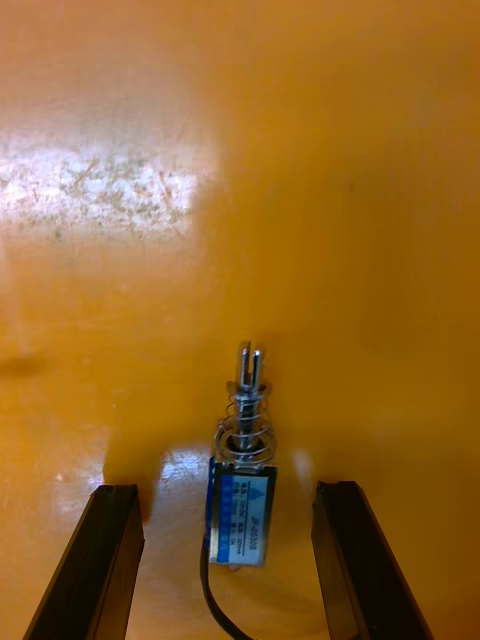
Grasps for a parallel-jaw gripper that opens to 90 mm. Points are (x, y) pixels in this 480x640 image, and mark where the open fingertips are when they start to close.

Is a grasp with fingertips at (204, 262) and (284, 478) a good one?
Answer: No

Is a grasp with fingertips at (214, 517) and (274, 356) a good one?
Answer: No

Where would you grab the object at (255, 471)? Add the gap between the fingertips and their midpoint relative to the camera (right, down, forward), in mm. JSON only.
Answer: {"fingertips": [[162, 436], [319, 447]], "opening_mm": 38, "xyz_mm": [3, 32, 94]}

